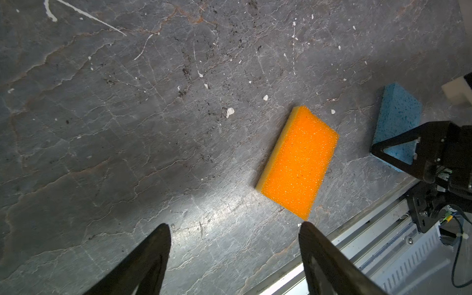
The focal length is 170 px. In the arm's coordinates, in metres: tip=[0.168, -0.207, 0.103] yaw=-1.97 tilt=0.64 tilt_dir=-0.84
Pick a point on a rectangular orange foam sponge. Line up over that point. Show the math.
Rectangular orange foam sponge: pixel (289, 183)
Where the gripper would land: (208, 198)
Error right in the picture: about 0.090 m
Error up in the picture: about 0.012 m
Picture right, in the arm's axes = (cos(yaw), sin(yaw)) = (cos(-1.97), sin(-1.97)) = (-0.389, -0.921)
Picture up, in the arm's axes = (-sin(yaw), cos(yaw)) = (0.921, -0.389)
Move = error right * picture right + error up * picture up = 0.090 * (-0.389, -0.921) + 0.012 * (0.921, -0.389) = (-0.024, -0.088) m
Goal = tip + move = (0.168, -0.207) + (-0.024, -0.088) = (0.144, -0.295) m
Length of the move = sqrt((-0.024)^2 + (-0.088)^2) = 0.091 m
Lined up before moving (within 0.02 m)? 0.091 >= 0.02, so no
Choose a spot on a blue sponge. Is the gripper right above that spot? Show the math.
Blue sponge: pixel (400, 109)
Where the gripper would land: (208, 198)
Error right in the picture: about 0.306 m
Error up in the picture: about 0.113 m
Picture right, in the arm's axes = (cos(yaw), sin(yaw)) = (cos(-1.97), sin(-1.97)) = (-0.389, -0.921)
Picture up, in the arm's axes = (-sin(yaw), cos(yaw)) = (0.921, -0.389)
Move = error right * picture right + error up * picture up = 0.306 * (-0.389, -0.921) + 0.113 * (0.921, -0.389) = (-0.015, -0.326) m
Goal = tip + move = (0.168, -0.207) + (-0.015, -0.326) = (0.153, -0.533) m
Length of the move = sqrt((-0.015)^2 + (-0.326)^2) = 0.326 m
Lined up (within 0.02 m)? 0.326 >= 0.02, so no
